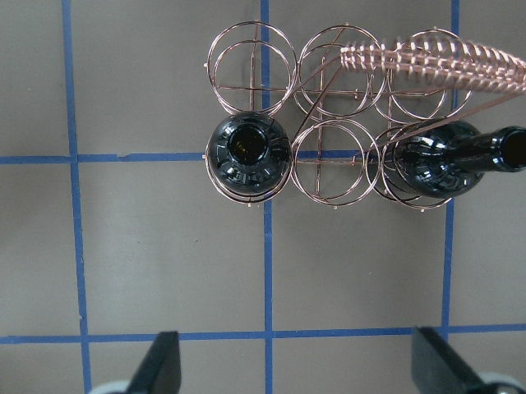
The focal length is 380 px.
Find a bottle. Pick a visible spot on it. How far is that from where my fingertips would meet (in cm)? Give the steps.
Where the fingertips would meet: pixel (293, 337), depth ~ 16.0 cm
Bottle: pixel (249, 159), depth ~ 23.1 cm
Forward = object depth - fingertip depth = 23.1 - 16.0 = 7.1 cm
Right of the fingertips ~ -2.2 cm
Down from the fingertips ~ -8.1 cm
Straight-line distance = sqrt(forward**2 + right**2 + down**2) = sqrt(7.1**2 + (-2.2)**2 + (-8.1)**2) = 11.0 cm
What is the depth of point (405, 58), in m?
0.162
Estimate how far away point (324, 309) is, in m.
0.506
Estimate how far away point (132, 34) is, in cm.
46.4
